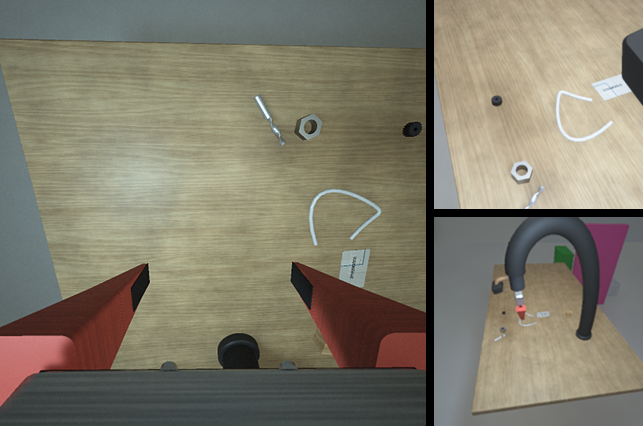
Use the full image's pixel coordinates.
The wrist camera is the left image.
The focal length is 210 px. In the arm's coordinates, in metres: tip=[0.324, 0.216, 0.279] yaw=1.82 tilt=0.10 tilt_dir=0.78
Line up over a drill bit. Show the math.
Drill bit: at (268, 118)
Spot straight below the gripper: (208, 194)
Offset right in the picture ≈ 0.091 m
Offset up in the picture ≈ 0.116 m
Picture right, in the arm's axes = (cos(yaw), sin(yaw)) = (cos(1.82), sin(1.82)) = (-0.247, 0.969)
Picture up, in the arm's axes = (-sin(yaw), cos(yaw)) = (-0.969, -0.247)
Move = offset right × picture right + offset up × picture up = 0.091 × (-0.247, 0.969) + 0.116 × (-0.969, -0.247) = (-0.135, 0.060) m
Goal = tip + move = (0.324, 0.216) + (-0.135, 0.060) = (0.189, 0.276) m
Distance to move = √((-0.135)² + 0.060²) = 0.148 m
Lined up to begin with (within 0.02 m)? 0.148 ≥ 0.02, so no
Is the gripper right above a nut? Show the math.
Nut: at (314, 128)
Spot straight below the gripper: (208, 194)
Offset right in the picture ≈ 0.163 m
Offset up in the picture ≈ 0.100 m
Picture right, in the arm's axes = (cos(yaw), sin(yaw)) = (cos(1.82), sin(1.82)) = (-0.247, 0.969)
Picture up, in the arm's axes = (-sin(yaw), cos(yaw)) = (-0.969, -0.247)
Move = offset right × picture right + offset up × picture up = 0.163 × (-0.247, 0.969) + 0.100 × (-0.969, -0.247) = (-0.137, 0.133) m
Goal = tip + move = (0.324, 0.216) + (-0.137, 0.133) = (0.187, 0.349) m
Distance to move = √((-0.137)² + 0.133²) = 0.191 m
Lined up (within 0.02 m)? 0.191 ≥ 0.02, so no
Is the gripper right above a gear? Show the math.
Gear: at (412, 129)
Spot straight below the gripper: (208, 194)
Offset right in the picture ≈ 0.319 m
Offset up in the picture ≈ 0.097 m
Picture right, in the arm's axes = (cos(yaw), sin(yaw)) = (cos(1.82), sin(1.82)) = (-0.247, 0.969)
Picture up, in the arm's axes = (-sin(yaw), cos(yaw)) = (-0.969, -0.247)
Move = offset right × picture right + offset up × picture up = 0.319 × (-0.247, 0.969) + 0.097 × (-0.969, -0.247) = (-0.173, 0.285) m
Goal = tip + move = (0.324, 0.216) + (-0.173, 0.285) = (0.151, 0.501) m
Distance to move = √((-0.173)² + 0.285²) = 0.333 m
Lined up (within 0.02 m)? 0.333 ≥ 0.02, so no
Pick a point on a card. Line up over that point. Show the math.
Card: at (354, 266)
Spot straight below the gripper: (208, 194)
Offset right in the picture ≈ 0.283 m
Offset up in the picture ≈ -0.152 m
Picture right, in the arm's axes = (cos(yaw), sin(yaw)) = (cos(1.82), sin(1.82)) = (-0.247, 0.969)
Picture up, in the arm's axes = (-sin(yaw), cos(yaw)) = (-0.969, -0.247)
Move = offset right × picture right + offset up × picture up = 0.283 × (-0.247, 0.969) + (-0.152) × (-0.969, -0.247) = (0.077, 0.312) m
Goal = tip + move = (0.324, 0.216) + (0.077, 0.312) = (0.401, 0.528) m
Distance to move = √(0.077² + 0.312²) = 0.321 m
Lined up to begin with (within 0.02 m)? 0.321 ≥ 0.02, so no
